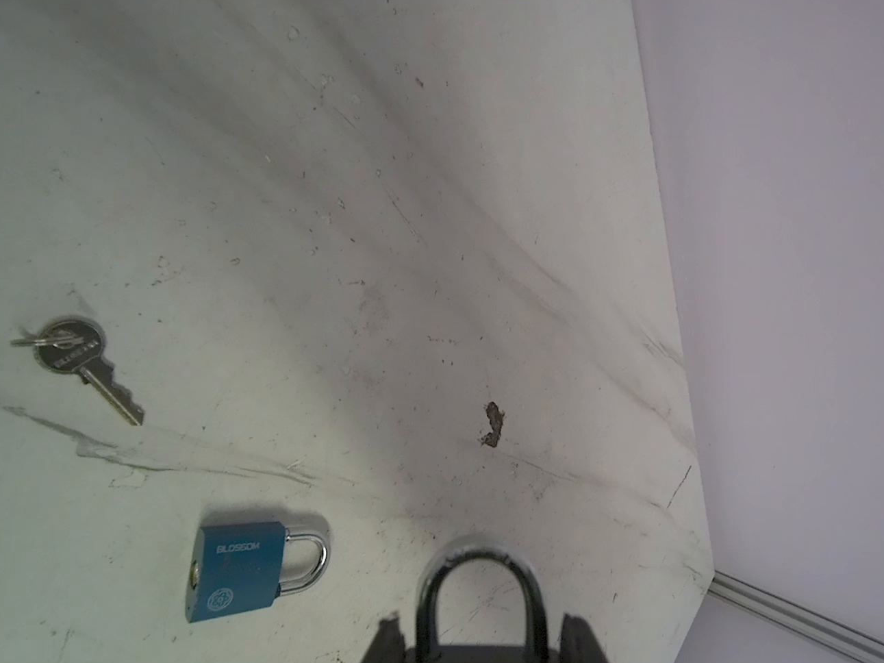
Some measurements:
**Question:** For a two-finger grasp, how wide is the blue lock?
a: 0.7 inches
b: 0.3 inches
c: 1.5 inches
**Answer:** c

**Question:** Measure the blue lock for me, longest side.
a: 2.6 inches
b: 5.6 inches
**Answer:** a

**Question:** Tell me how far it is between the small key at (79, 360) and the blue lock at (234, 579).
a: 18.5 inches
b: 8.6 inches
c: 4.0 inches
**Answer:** c

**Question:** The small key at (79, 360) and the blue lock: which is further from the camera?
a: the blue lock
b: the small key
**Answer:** a

